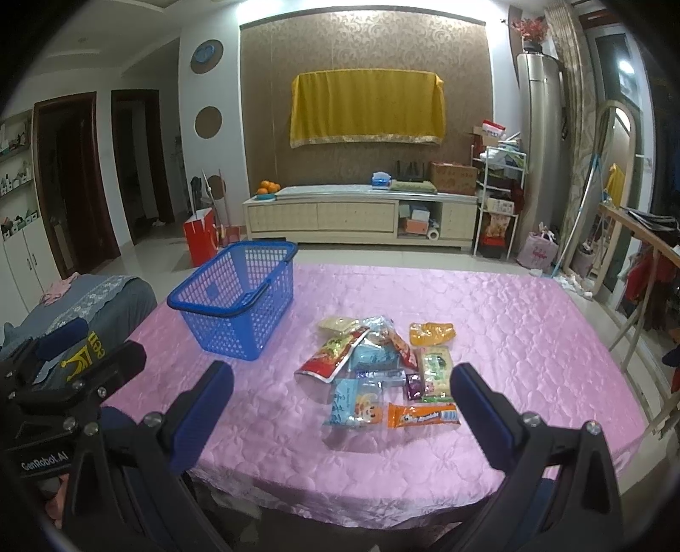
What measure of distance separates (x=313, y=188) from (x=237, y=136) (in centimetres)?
88.1

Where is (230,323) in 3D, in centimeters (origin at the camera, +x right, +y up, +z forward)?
(-17.1, -5.5, 37.4)

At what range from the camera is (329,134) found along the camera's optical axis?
1723 millimetres

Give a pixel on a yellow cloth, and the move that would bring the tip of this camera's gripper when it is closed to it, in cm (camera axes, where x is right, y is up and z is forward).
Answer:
[368, 108], offset (19.9, 136.2, 145.6)

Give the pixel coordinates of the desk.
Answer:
[531, 340]

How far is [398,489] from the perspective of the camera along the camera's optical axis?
23.9 cm

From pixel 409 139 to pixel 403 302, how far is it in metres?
1.615

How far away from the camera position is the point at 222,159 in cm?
192.9

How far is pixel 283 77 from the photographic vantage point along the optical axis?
5.069 feet

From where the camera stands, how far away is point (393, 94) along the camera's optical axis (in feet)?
4.916

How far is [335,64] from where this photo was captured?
145.6 cm

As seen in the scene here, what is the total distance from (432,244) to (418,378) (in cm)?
160.8

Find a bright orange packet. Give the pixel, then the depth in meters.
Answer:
[431, 332], 0.476 meters

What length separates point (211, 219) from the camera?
1.830m

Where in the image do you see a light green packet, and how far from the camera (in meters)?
[436, 371], 0.374 meters

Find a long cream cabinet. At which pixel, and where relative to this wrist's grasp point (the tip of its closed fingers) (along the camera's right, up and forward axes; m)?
[361,217], offset (0.141, 0.535, 1.648)

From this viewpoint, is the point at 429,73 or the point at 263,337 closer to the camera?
the point at 263,337

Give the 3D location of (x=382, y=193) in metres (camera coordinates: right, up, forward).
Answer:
(0.277, 0.638, 1.665)

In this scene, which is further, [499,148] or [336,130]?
[336,130]

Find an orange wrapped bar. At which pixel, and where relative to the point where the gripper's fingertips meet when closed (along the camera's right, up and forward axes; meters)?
[423, 415], offset (0.108, -0.132, 0.176)

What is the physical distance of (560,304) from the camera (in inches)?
20.39

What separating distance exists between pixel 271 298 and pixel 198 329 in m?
0.147

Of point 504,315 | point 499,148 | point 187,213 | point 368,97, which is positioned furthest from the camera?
point 187,213
